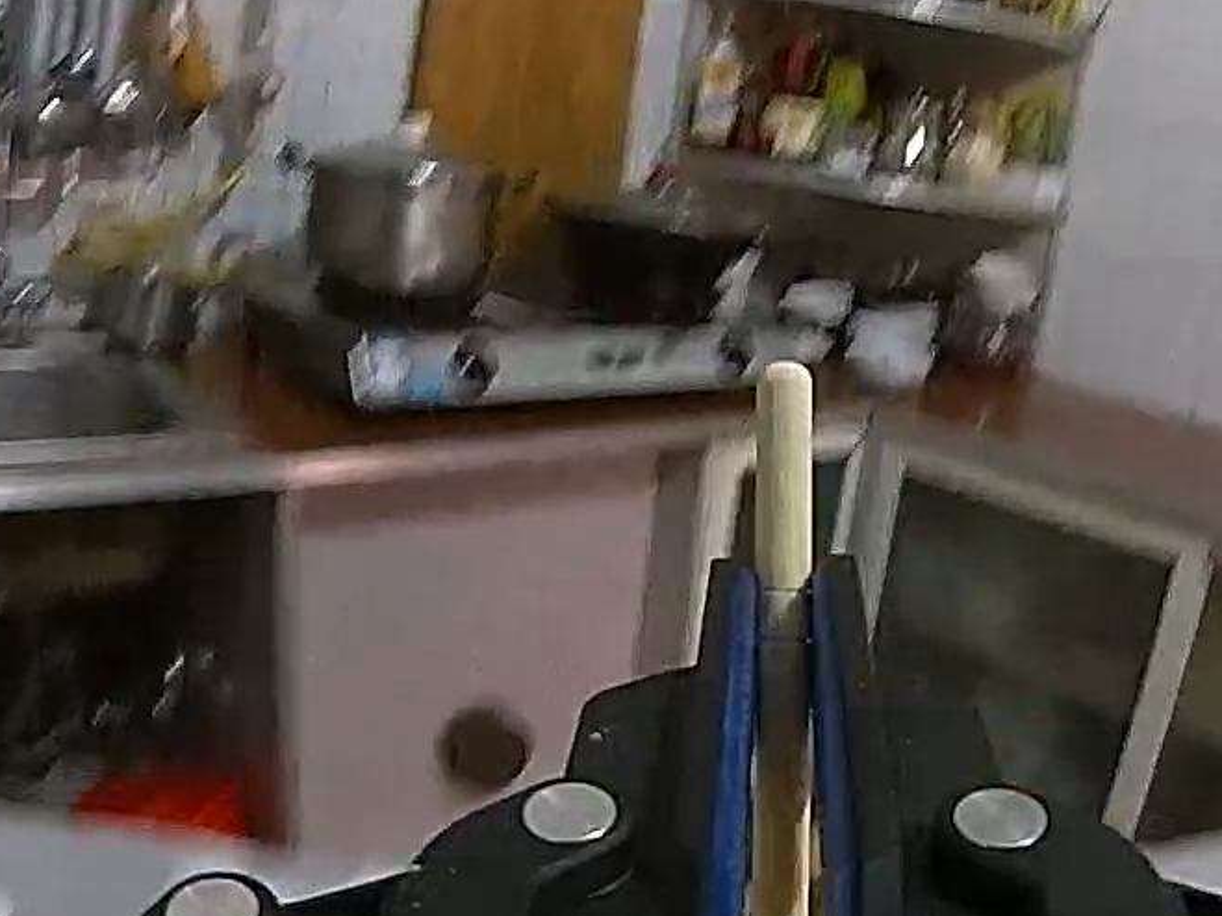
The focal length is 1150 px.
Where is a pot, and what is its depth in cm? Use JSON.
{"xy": [392, 216], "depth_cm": 127.3}
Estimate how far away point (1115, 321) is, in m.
2.043
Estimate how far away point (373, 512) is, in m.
1.143
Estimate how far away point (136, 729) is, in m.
1.241
